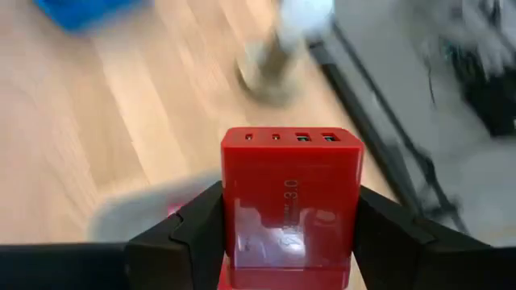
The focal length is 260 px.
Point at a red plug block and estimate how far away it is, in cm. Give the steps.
Pixel: (293, 166)
Edge pixels: (225, 208), (355, 208)
Size in the image = 355 - 225 = 130 px
Physical size ~ 4.2 cm
Depth = focal length * physical size / size in the image = 260 * 4.2 / 130 = 8.4 cm
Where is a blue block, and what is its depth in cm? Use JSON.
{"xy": [74, 13], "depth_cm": 29.6}
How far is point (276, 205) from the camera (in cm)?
8.3
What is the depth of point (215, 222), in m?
0.079
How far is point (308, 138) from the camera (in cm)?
8.8
